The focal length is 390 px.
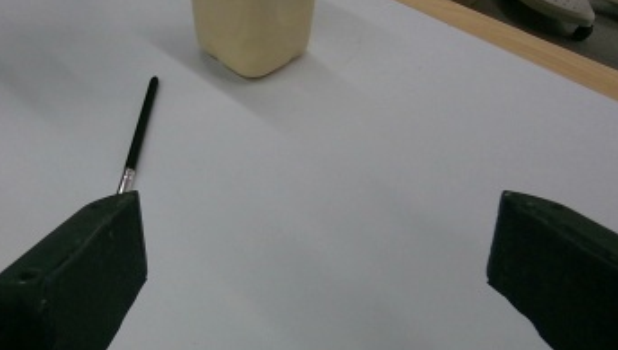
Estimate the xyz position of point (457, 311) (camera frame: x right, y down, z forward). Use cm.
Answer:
(8.3, 7.7, 22.4)

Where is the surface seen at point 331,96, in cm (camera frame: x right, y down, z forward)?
(1.8, -6.6, 33.1)

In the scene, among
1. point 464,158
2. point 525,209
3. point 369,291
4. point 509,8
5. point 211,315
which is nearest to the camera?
point 525,209

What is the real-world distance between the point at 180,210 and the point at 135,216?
0.17 m

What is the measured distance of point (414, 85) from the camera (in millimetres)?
352

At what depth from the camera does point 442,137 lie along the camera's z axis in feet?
1.03

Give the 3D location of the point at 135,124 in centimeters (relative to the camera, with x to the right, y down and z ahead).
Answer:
(-13.1, -3.8, 28.6)

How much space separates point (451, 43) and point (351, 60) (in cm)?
11.0

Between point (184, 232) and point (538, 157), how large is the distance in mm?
268

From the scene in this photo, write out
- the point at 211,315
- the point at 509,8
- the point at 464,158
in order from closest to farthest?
1. the point at 211,315
2. the point at 464,158
3. the point at 509,8

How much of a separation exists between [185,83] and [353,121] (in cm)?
14.2

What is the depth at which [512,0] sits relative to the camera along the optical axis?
1806mm

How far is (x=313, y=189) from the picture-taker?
0.27m

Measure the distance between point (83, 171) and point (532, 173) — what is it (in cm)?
32.1

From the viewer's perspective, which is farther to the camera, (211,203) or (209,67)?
(209,67)

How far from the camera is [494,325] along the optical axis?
22.2 centimetres

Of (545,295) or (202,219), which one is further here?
(202,219)

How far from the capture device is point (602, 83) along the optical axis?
16.38 inches

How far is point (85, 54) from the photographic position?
1.091ft

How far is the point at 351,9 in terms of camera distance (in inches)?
16.67

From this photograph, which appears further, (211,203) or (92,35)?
(92,35)

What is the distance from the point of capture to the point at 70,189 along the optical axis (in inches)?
9.59

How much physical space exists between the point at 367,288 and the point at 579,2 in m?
1.88
